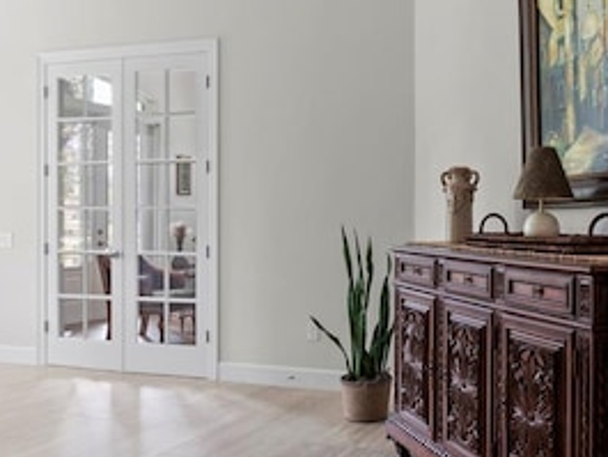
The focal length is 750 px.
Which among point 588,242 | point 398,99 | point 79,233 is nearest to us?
point 588,242

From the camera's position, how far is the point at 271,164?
537cm

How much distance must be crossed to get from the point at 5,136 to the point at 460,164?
3.98m

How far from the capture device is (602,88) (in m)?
2.82

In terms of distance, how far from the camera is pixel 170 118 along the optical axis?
19.1ft

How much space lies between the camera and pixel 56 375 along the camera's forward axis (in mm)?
5960

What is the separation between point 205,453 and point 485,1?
2.73 metres

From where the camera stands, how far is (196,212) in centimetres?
570

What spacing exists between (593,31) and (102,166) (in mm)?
4208

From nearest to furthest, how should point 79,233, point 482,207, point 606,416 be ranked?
point 606,416, point 482,207, point 79,233

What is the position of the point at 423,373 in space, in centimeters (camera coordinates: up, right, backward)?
(-63, 52, -321)

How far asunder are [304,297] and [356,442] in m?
1.48

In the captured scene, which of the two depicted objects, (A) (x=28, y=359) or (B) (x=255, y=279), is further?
(A) (x=28, y=359)

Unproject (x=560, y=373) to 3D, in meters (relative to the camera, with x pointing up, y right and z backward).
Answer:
(-0.44, 0.78, -2.16)

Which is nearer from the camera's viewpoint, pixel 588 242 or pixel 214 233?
pixel 588 242

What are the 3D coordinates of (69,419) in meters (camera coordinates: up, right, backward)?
(-1.11, -1.31, -4.65)

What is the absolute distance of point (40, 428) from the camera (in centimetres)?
447

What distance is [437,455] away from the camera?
9.81 ft

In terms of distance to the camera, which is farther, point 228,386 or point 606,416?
point 228,386

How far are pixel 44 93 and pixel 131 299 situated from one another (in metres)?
1.78

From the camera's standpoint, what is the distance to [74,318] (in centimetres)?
625

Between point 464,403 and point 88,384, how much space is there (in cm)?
352

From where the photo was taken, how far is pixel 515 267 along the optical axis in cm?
243
